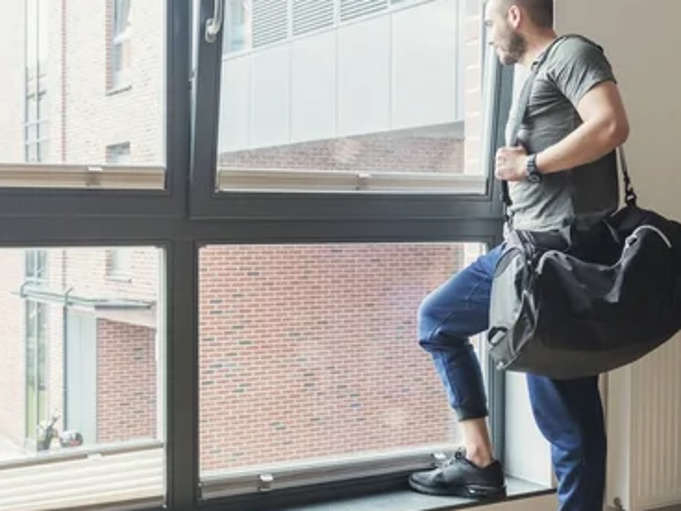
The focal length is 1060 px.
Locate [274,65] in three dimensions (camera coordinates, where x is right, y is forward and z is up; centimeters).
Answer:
(-19, 307, 55)

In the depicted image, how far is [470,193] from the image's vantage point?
11.6 feet

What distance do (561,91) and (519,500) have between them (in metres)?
1.30

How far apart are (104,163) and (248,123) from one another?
18.1 inches

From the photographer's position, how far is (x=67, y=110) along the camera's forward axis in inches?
108

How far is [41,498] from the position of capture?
2750mm

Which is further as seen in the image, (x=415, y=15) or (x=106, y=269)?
(x=415, y=15)

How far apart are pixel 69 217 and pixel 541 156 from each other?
1254mm

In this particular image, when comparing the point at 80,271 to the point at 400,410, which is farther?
the point at 400,410

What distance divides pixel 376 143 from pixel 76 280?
1060 millimetres

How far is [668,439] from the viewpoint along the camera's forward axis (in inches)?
140

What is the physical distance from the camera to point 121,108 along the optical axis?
9.36ft

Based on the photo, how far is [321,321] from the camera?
3305mm

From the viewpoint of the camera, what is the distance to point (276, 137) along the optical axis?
3.11m

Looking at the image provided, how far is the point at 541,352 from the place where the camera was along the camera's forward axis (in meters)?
2.71

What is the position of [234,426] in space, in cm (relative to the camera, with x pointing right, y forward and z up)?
(-31, 311, -51)

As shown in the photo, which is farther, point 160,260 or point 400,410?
point 400,410

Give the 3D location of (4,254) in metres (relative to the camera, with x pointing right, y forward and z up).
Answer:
(-0.87, 2.68, 0.00)

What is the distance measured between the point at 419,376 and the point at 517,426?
1.20 ft

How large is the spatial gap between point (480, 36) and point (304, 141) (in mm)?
765

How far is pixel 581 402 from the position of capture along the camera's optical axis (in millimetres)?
2991
